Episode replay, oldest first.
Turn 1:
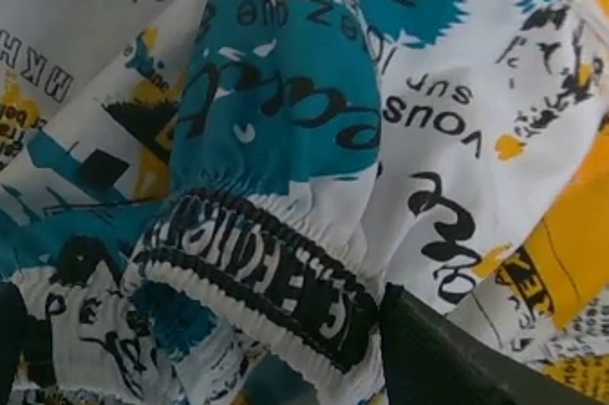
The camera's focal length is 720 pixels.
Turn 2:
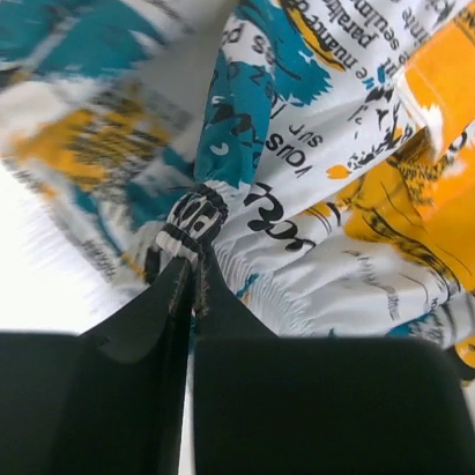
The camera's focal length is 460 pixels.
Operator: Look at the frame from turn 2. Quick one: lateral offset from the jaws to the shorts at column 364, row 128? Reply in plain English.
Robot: Roughly 7.0 cm to the right.
